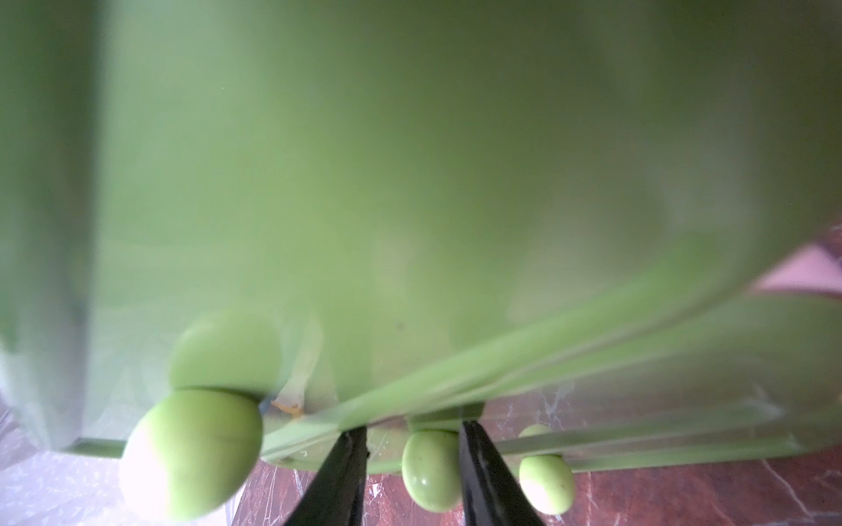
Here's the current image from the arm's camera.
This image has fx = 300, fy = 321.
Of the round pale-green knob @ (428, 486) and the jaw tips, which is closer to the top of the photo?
the jaw tips
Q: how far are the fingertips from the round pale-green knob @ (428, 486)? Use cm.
1.5
